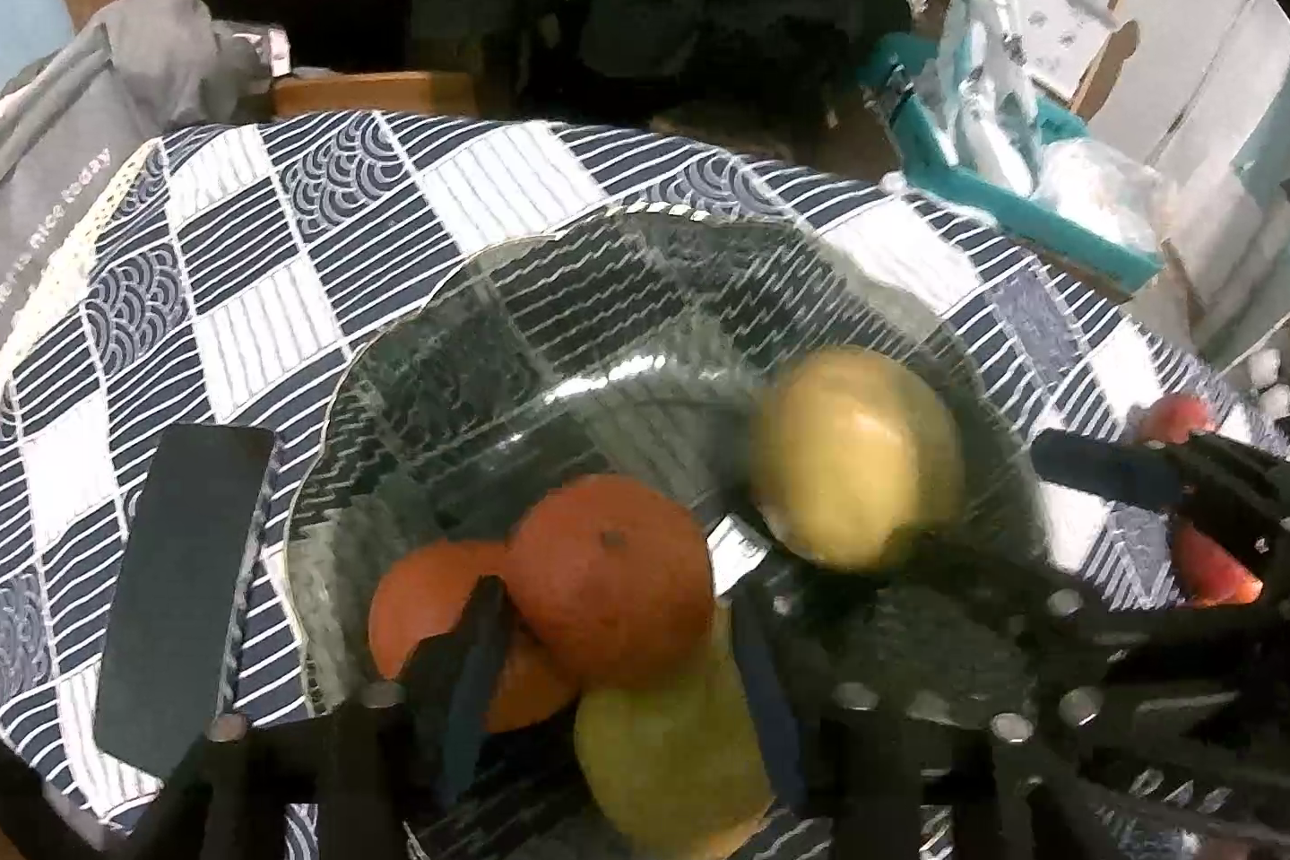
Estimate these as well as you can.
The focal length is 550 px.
Q: To find the black phone in a copy of this photo rotated 180 degrees, should you look on the left or right?
A: right
Q: Which is horizontally closer to the left edge of the image, the orange @ (611, 578) or the black phone?
A: the black phone
Q: Is it correct to say that the black phone sits nearer to the camera than the orange @ (611, 578)?
A: no
